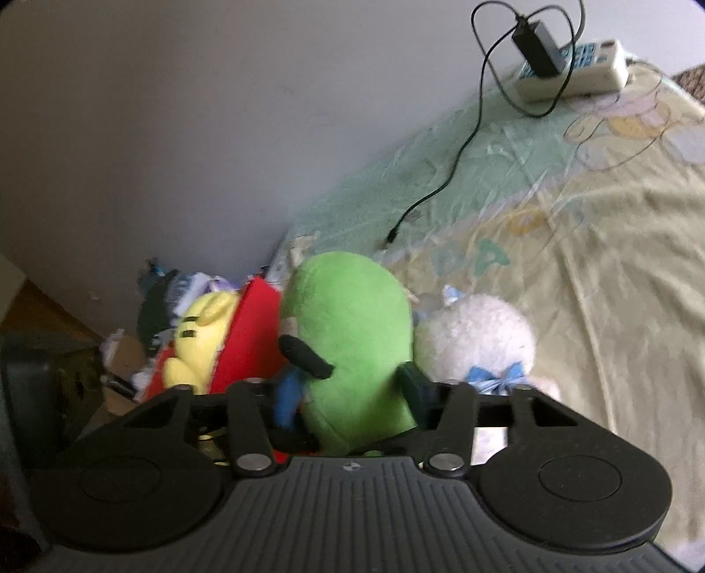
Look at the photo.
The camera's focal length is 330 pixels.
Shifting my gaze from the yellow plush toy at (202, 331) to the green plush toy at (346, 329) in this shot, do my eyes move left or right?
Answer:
right
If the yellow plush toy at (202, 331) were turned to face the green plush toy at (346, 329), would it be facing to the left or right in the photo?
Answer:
right
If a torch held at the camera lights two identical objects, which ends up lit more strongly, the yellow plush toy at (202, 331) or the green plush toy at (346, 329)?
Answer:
the green plush toy
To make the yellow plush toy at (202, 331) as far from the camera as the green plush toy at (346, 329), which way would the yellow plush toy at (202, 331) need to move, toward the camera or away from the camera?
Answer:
toward the camera
